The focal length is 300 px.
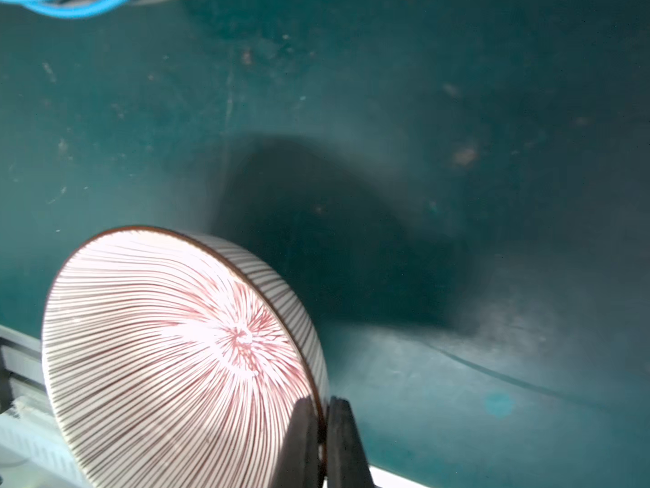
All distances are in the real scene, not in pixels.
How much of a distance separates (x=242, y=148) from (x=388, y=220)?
72 millimetres

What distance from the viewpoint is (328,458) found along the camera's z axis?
0.243ft

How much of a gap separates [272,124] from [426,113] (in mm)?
63

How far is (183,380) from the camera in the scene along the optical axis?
14.0cm

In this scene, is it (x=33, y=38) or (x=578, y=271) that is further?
(x=33, y=38)

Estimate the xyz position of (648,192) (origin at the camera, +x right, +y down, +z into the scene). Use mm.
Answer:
(104, -15, 104)

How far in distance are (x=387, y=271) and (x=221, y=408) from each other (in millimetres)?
97

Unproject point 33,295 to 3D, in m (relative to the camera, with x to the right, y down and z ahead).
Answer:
(-0.209, 0.034, 0.206)

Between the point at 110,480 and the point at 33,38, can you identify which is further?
the point at 33,38

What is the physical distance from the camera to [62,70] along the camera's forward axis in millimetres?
156

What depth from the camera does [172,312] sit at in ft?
0.45

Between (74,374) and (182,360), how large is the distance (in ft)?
0.14

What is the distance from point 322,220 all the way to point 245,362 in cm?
7.3

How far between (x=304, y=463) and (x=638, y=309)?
12.4 cm

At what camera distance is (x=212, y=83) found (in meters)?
0.14

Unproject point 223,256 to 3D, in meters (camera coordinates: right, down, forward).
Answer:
(-0.030, 0.004, 0.089)

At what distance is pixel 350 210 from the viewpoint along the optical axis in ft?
0.43

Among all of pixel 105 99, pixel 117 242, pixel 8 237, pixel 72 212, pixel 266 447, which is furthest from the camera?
pixel 8 237

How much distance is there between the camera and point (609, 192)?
10.6 cm

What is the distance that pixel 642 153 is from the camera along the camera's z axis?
102mm

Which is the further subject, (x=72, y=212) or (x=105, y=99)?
(x=72, y=212)

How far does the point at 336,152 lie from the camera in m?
0.13

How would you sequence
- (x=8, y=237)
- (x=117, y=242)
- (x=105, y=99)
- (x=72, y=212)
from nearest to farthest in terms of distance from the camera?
1. (x=117, y=242)
2. (x=105, y=99)
3. (x=72, y=212)
4. (x=8, y=237)
